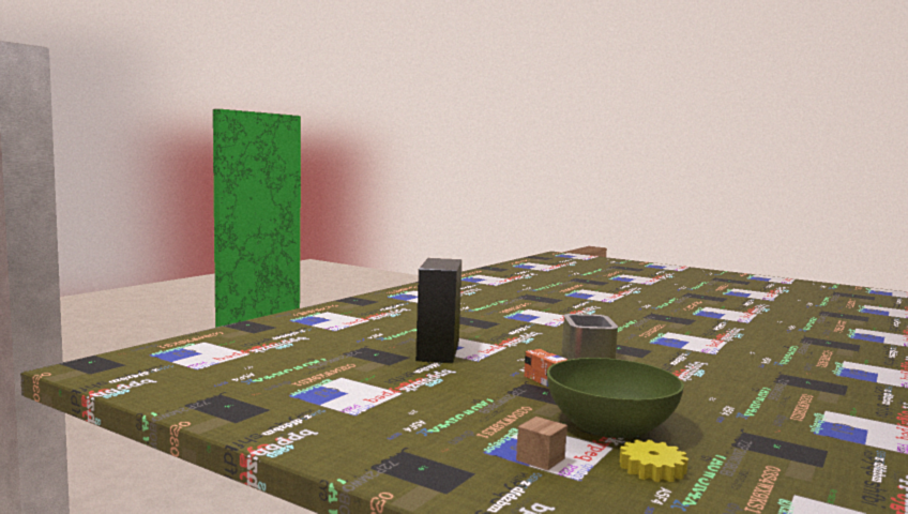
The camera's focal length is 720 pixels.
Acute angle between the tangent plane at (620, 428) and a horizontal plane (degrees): 49 deg
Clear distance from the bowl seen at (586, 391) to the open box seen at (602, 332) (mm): 118 mm
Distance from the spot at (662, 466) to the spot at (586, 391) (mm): 173 mm
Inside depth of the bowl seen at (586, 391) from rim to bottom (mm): 44 mm
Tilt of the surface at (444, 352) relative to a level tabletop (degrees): 90 deg
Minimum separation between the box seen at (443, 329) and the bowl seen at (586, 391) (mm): 178 mm
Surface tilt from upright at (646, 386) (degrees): 26 deg
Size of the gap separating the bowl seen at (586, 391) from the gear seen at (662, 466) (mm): 17 mm
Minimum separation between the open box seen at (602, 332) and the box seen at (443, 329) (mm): 139 mm
